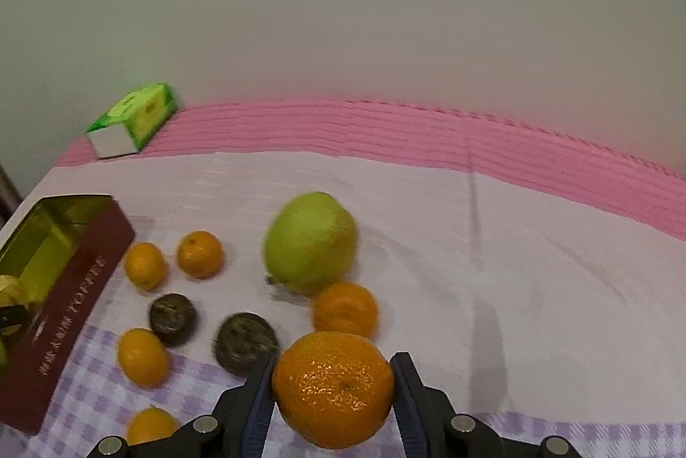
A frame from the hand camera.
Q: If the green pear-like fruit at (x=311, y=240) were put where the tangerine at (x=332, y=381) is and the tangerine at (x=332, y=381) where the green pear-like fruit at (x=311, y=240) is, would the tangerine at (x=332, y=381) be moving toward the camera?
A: No.
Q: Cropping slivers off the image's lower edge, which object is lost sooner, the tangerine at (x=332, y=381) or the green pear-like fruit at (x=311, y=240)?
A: The tangerine.
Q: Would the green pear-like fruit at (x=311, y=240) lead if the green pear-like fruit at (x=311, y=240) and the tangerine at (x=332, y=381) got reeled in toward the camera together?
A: No.
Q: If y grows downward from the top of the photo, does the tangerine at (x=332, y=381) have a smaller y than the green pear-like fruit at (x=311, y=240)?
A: No.
